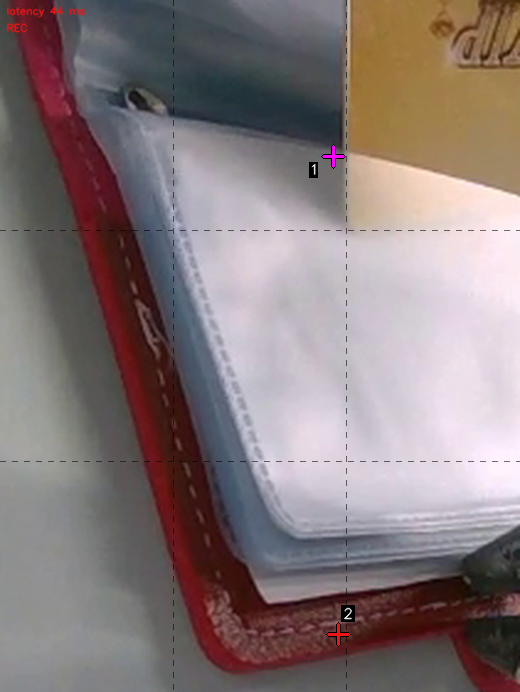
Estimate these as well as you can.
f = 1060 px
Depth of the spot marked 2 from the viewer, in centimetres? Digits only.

12.6

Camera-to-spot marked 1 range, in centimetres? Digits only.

16.7

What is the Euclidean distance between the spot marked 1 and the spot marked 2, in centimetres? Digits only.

7.4

